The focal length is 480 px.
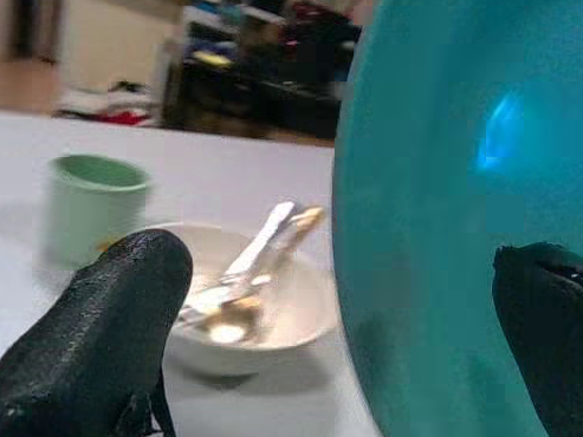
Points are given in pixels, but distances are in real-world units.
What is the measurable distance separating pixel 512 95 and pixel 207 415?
0.262 meters

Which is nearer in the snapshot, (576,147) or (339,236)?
(339,236)

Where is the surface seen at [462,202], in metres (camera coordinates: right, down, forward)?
(0.044, -0.004, 0.121)

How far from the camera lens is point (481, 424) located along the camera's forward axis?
4.45 inches

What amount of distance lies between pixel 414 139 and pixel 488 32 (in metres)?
0.033

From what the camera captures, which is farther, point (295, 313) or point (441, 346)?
point (295, 313)

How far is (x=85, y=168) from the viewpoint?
444 millimetres

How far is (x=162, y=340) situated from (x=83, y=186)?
13.29 inches

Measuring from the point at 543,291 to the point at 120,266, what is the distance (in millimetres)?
71

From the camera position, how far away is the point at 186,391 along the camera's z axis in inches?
12.33

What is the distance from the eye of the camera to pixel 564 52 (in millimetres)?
120

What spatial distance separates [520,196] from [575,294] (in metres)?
0.056

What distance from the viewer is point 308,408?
33.2 cm

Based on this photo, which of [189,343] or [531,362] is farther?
[189,343]

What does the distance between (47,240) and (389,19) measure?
39.5cm

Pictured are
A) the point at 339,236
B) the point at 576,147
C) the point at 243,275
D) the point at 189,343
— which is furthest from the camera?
the point at 243,275

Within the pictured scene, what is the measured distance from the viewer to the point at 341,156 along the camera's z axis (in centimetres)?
9.0

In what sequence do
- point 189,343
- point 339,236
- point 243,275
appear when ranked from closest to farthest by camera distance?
point 339,236 < point 189,343 < point 243,275

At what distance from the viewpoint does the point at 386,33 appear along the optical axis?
0.092m

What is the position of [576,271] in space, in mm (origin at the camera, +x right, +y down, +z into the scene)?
(46, 9, 76)

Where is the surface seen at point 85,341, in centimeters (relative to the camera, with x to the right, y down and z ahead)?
(-2.7, 1.6, 6.3)

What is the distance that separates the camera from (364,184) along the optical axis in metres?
0.095

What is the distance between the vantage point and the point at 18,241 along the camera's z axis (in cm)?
41.3
